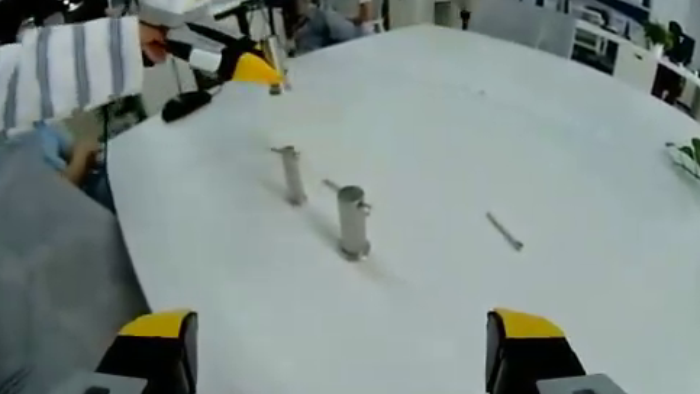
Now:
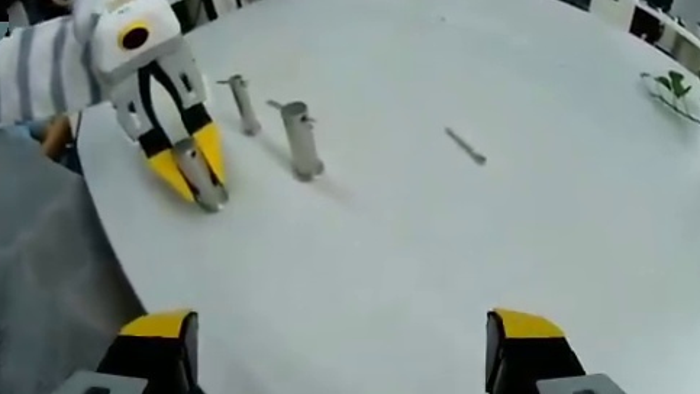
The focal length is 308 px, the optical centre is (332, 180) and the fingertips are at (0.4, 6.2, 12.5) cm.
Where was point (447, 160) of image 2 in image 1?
[486, 247]
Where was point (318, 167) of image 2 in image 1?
[365, 247]
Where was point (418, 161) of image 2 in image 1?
[459, 246]
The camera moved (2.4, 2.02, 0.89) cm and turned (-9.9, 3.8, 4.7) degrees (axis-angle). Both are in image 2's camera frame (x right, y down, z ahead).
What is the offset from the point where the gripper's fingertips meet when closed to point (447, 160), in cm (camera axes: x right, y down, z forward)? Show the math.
In image 1: (486, 247)
Lens distortion: too large to triangulate
Estimated depth: about 24.9 cm
Right of the camera: about 9.7 cm
Down from the camera: about -1.7 cm
From the fingertips = (right, down, depth) - fingertips = (9.7, -1.7, 24.9) - (0.4, 6.2, 12.5) = (9.3, -7.9, 12.4) cm
Between the fingers? no
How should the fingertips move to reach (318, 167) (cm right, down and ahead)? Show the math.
In image 1: (365, 247)
Lens distortion: small
With the camera's turn undone = (365, 247) rotated by (9.9, -3.8, -4.7) degrees = (347, 191)
Shift in x = 347 - 318 = 29 px
Pixels from centre = 347 - 332 = 15 px
Depth = (focal length * move right - pixels from centre * move ahead) / shift = (308 * 2.4 - 15 * 0.89) / 29 = (739.2 - 13.35) / 29 = 725.85 / 29 = 25.0 cm
Right of the camera = (x - centre x) * depth / focal length = (318 - 332) * 25.0 / 308 = -1.1 cm
Down from the camera = (y - centre y) * depth / focal length = (167 - 180) * 25.0 / 308 = -1.1 cm
From the fingertips = (right, down, depth) - fingertips = (-1.1, -1.1, 25.0) - (0.4, 6.2, 12.5) = (-1.5, -7.3, 12.5) cm
Between the fingers? no
